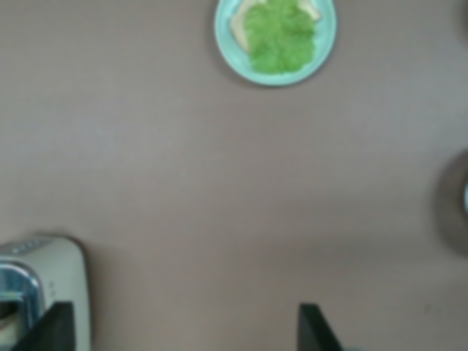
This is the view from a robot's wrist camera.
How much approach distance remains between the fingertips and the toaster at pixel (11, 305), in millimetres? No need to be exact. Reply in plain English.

The axial distance from the jaws to the toaster at pixel (11, 305) is 340 mm.

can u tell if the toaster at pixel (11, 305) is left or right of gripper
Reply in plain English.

From the hand's current position, the toaster at pixel (11, 305) is to the left.

